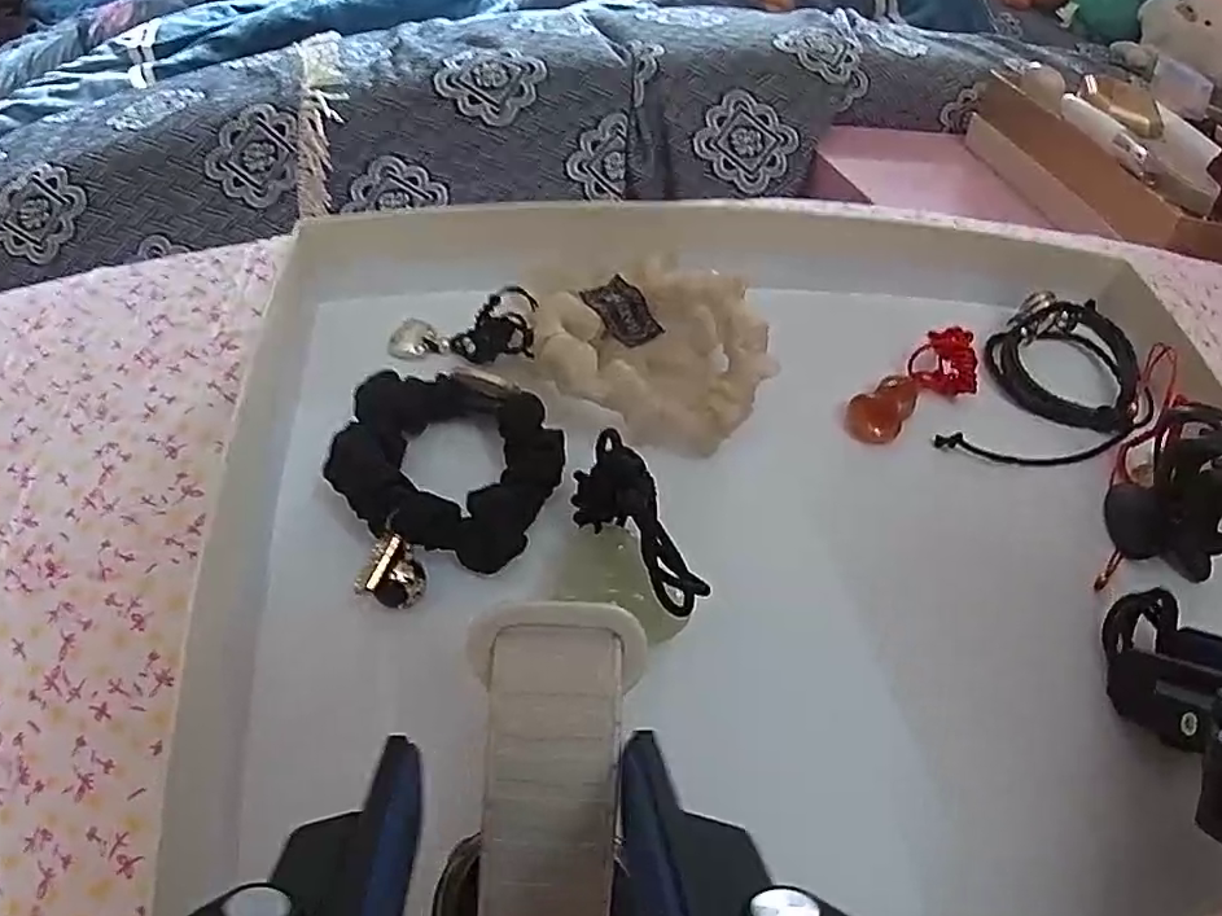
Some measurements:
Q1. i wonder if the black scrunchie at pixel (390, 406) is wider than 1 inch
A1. Yes.

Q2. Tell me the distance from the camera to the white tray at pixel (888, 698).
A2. 7.0 inches.

